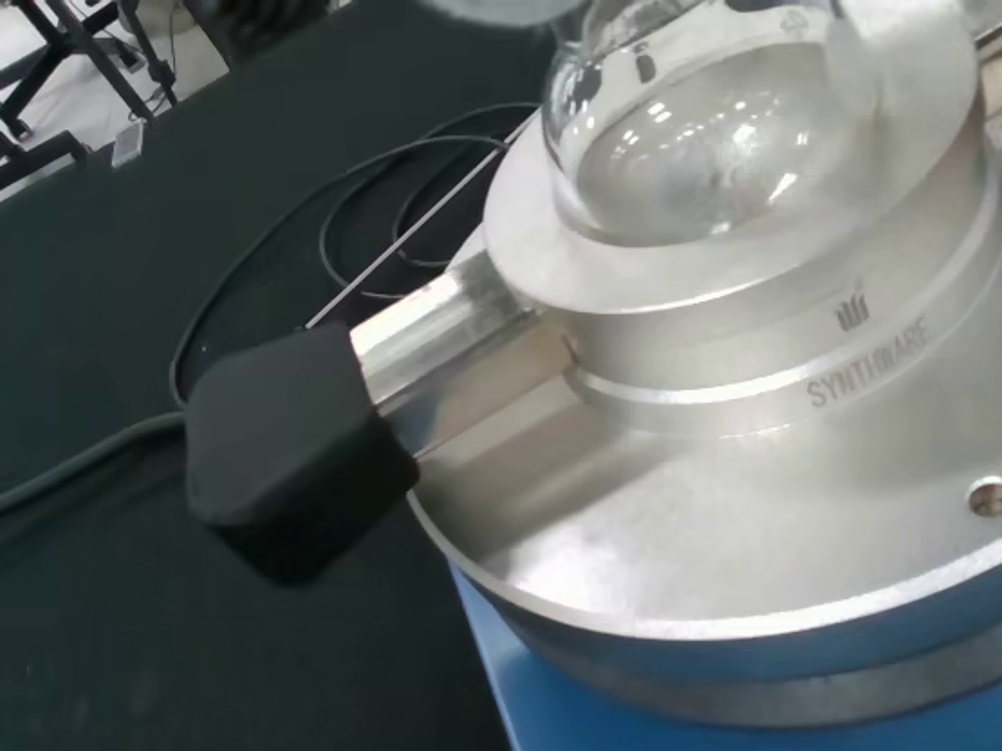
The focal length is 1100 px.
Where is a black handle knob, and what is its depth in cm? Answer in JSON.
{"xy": [291, 454], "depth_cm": 16.2}
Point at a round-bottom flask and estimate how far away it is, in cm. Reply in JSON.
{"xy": [723, 109], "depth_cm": 16.1}
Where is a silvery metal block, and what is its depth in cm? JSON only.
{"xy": [759, 345], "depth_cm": 15.0}
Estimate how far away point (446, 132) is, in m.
0.476
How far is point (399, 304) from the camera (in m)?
0.181
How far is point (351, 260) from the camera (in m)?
0.439
